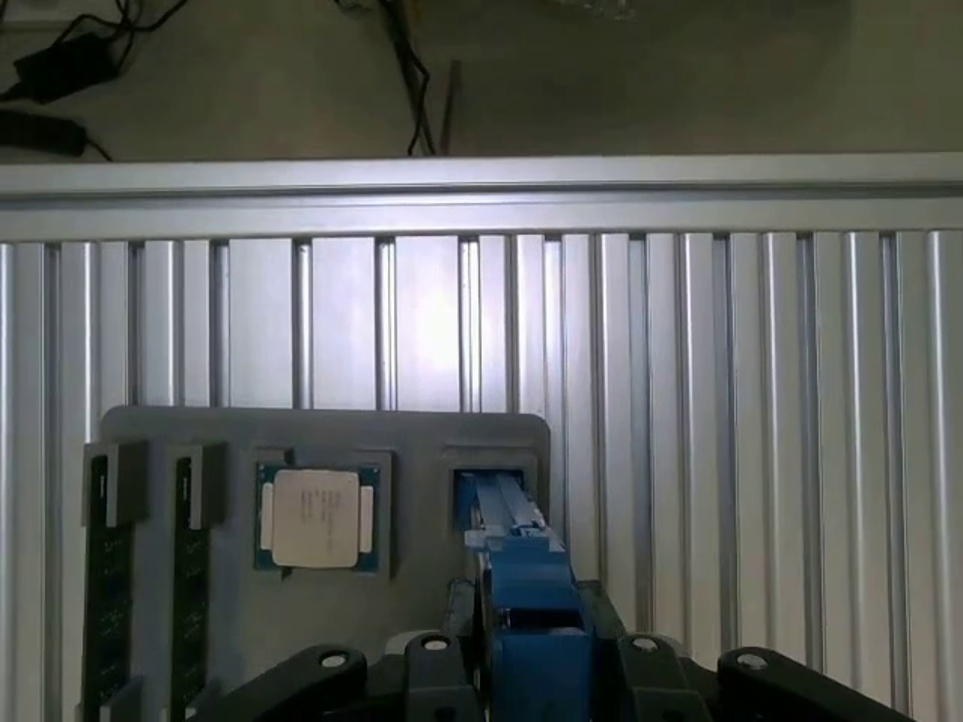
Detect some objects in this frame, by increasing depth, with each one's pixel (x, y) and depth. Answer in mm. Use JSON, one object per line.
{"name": "green memory module", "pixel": [188, 667], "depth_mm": 249}
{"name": "green memory module", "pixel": [109, 561], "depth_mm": 250}
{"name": "gray plastic tray", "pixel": [258, 620], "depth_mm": 265}
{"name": "black power adapter", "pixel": [65, 68], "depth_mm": 1114}
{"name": "black power adapter", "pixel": [35, 131], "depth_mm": 1120}

